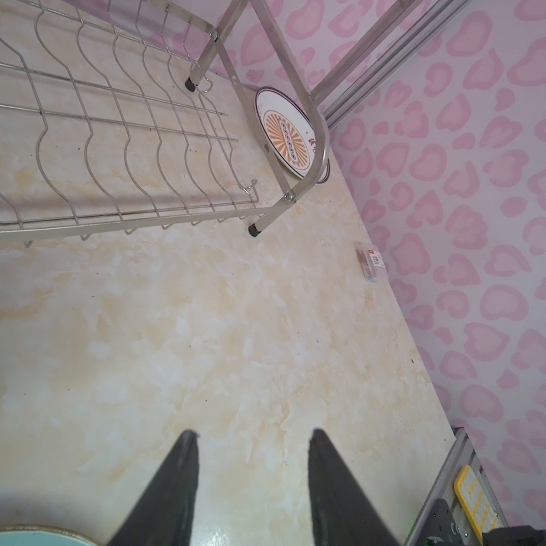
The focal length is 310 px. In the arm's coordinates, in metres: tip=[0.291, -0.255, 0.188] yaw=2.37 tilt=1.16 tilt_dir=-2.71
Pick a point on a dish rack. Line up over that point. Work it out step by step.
Dish rack: at (109, 103)
Where the gripper would land: (82, 467)
Gap right in the image ≈ -0.062 m (as if seen from straight overhead; perspective puts the point's pixel right of the landing spot)
Gap up in the image ≈ 0.332 m
Image right, in the arm's axes = (cos(yaw), sin(yaw)) = (cos(2.37), sin(2.37)) = (-0.717, 0.697)
Image up, in the arm's axes = (-sin(yaw), cos(yaw)) = (-0.697, -0.717)
Move = gap right · image right + gap up · image up = -0.062 · (-0.717, 0.697) + 0.332 · (-0.697, -0.717) = (-0.187, -0.281) m
Target = tip + move = (0.291, -0.255) + (-0.187, -0.281) = (0.104, -0.536) m
Length of the move = √((-0.187)² + (-0.281)²) = 0.338 m
Lined up already (within 0.02 m)? 0.338 ≥ 0.02, so no
